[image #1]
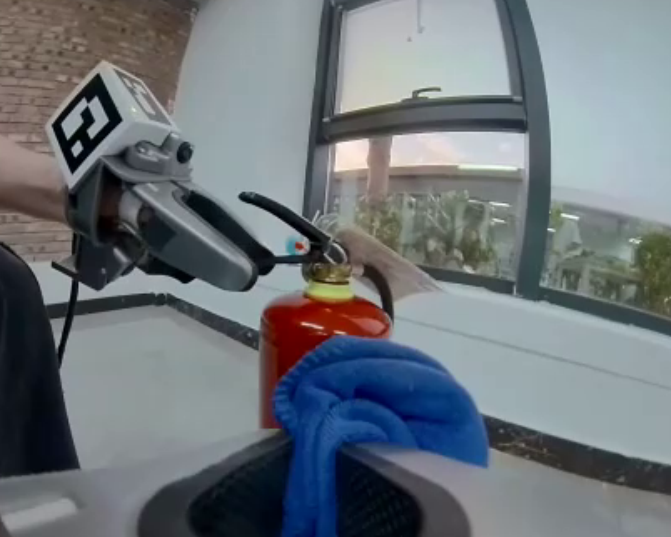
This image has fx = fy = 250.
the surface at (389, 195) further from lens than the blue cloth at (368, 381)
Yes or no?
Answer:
yes
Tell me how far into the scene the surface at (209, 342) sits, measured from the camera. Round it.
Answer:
Close to 103 centimetres.
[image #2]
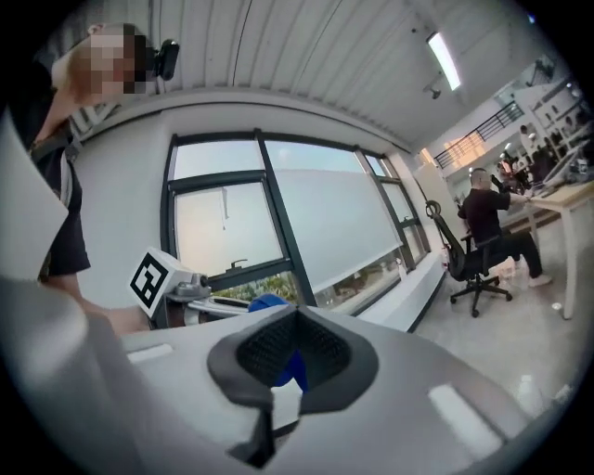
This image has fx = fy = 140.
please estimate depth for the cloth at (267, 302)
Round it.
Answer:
Maybe 15 centimetres.
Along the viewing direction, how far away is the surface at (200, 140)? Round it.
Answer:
That's 112 centimetres.
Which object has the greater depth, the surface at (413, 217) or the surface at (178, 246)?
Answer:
The surface at (413, 217) is the more distant one.
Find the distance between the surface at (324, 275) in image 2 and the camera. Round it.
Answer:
120 centimetres from the camera.
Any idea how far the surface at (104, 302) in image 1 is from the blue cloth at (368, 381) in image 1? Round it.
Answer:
It comes to 186 centimetres.
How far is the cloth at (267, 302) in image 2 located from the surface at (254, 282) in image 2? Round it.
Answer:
Roughly 95 centimetres.
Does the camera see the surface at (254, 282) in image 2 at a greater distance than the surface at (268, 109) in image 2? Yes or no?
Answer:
no
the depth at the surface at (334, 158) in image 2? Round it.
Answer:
Somewhere near 185 centimetres.
